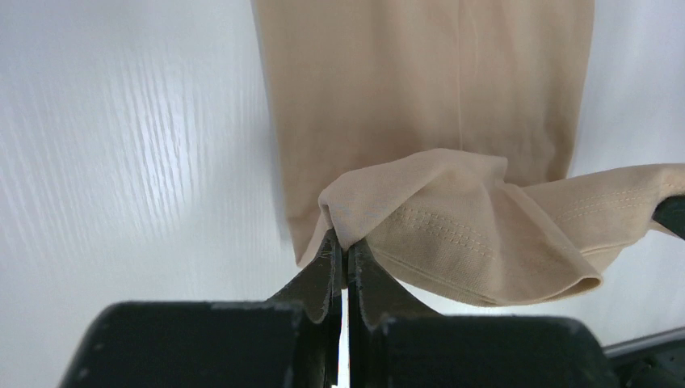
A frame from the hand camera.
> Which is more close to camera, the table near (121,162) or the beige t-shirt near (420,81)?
table
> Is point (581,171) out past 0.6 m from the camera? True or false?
False.
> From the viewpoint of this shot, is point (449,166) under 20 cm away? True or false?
True.
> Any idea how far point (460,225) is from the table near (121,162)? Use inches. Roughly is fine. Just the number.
7
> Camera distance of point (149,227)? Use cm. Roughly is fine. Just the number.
20
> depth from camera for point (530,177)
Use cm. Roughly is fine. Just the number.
27
